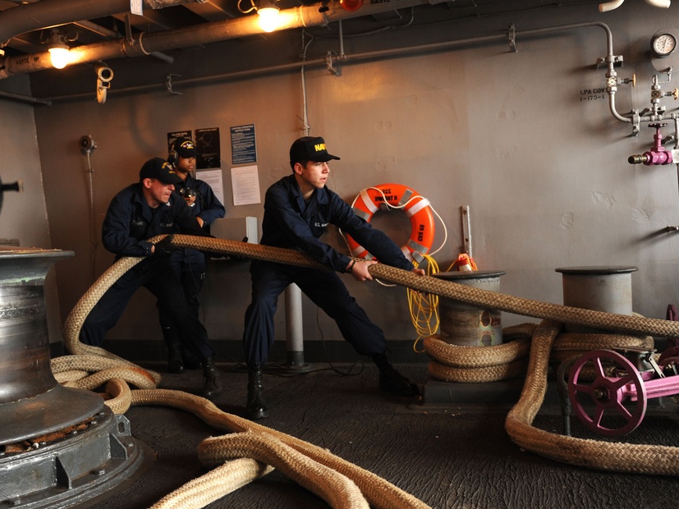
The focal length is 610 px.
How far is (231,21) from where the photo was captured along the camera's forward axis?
4.29 m

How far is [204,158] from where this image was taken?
5.07m

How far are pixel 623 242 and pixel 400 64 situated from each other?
2039 mm

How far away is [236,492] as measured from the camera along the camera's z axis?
2.19 meters

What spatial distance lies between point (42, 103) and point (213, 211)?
2081 mm

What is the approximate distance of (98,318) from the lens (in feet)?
13.7

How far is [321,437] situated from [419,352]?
1920mm

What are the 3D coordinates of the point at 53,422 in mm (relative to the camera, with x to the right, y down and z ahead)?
(-1025, 602, 2189)

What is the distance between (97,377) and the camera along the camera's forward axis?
142 inches

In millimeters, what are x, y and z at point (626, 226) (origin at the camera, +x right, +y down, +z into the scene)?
(1952, -188, 4164)

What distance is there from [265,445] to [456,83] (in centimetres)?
313

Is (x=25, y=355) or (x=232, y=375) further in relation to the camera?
(x=232, y=375)

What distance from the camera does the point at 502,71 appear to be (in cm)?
435

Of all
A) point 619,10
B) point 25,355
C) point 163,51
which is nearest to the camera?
point 25,355

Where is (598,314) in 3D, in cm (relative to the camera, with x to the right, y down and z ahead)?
(125, 29, 295)

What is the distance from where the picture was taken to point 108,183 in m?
5.38

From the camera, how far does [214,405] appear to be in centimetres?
332

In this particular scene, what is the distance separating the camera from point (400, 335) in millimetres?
4620

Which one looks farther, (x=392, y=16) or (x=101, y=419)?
(x=392, y=16)

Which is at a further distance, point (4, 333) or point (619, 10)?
point (619, 10)

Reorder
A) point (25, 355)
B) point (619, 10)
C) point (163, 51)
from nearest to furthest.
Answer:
1. point (25, 355)
2. point (619, 10)
3. point (163, 51)

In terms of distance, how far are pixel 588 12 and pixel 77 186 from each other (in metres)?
4.38

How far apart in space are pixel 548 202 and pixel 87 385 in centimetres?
323
